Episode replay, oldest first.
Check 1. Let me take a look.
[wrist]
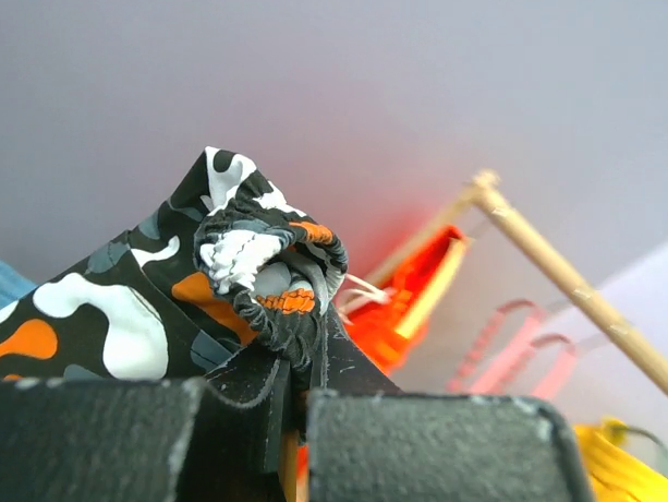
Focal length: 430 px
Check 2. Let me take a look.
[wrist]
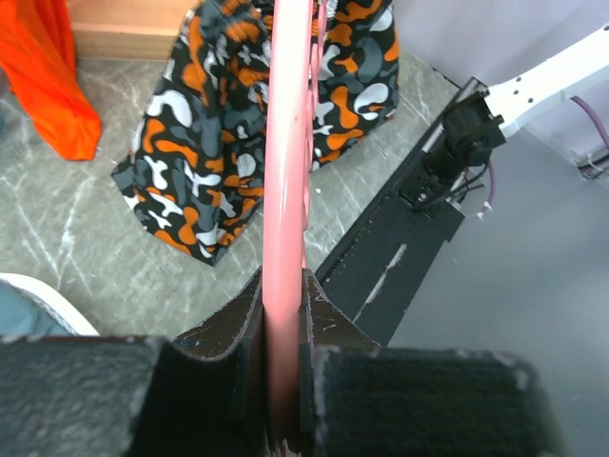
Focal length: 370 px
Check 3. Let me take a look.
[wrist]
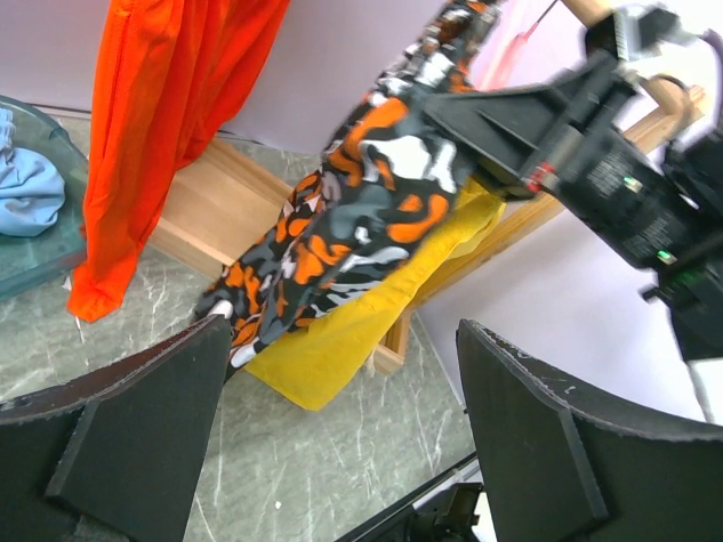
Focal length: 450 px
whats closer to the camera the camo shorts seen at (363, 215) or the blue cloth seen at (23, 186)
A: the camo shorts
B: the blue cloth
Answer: A: the camo shorts
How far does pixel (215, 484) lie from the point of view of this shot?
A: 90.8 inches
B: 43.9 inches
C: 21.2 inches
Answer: C: 21.2 inches
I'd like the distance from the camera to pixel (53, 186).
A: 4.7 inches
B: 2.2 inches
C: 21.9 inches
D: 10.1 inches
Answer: C: 21.9 inches
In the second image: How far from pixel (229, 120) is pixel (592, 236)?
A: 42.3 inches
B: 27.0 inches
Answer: B: 27.0 inches
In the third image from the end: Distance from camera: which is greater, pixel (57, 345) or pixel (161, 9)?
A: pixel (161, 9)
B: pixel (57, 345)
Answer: A: pixel (161, 9)
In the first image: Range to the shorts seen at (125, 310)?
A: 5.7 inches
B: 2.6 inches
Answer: A: 5.7 inches
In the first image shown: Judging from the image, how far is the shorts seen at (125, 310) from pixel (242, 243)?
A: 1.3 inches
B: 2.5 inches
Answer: B: 2.5 inches
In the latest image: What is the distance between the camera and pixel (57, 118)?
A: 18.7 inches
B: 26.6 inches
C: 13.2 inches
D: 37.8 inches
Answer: B: 26.6 inches
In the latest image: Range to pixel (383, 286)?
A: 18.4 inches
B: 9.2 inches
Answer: A: 18.4 inches
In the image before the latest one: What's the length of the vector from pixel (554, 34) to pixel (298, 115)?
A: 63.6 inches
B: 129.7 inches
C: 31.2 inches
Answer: C: 31.2 inches
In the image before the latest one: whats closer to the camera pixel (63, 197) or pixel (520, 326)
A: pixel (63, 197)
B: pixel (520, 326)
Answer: A: pixel (63, 197)
